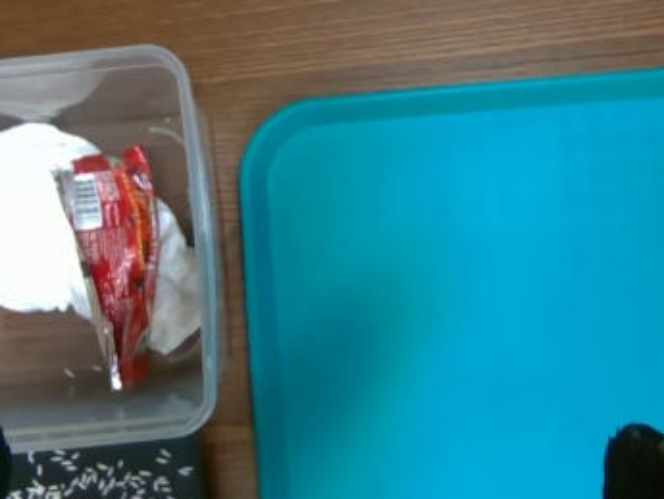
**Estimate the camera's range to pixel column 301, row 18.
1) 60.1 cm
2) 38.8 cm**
2

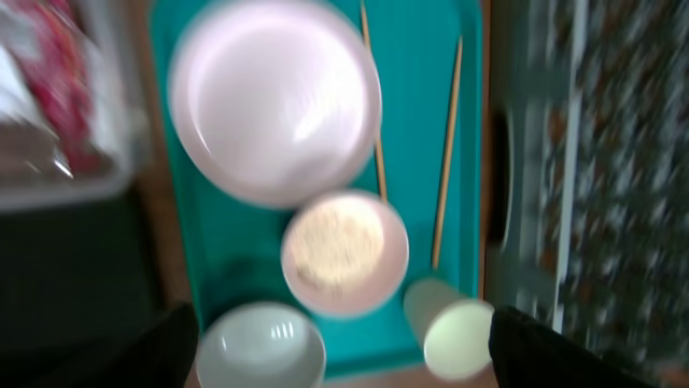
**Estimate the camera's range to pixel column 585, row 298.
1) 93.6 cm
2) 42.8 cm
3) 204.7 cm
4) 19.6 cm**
2

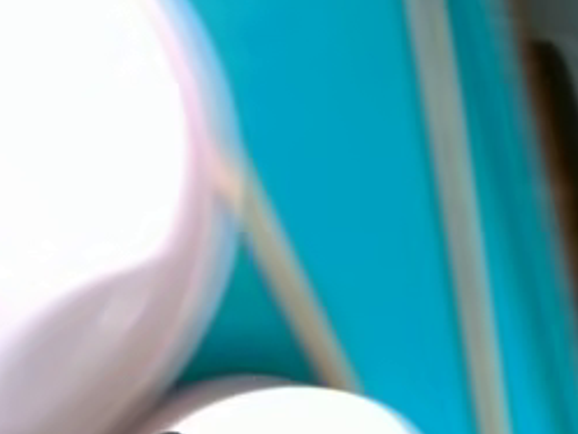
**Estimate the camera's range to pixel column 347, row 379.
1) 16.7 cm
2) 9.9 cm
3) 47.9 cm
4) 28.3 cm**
4

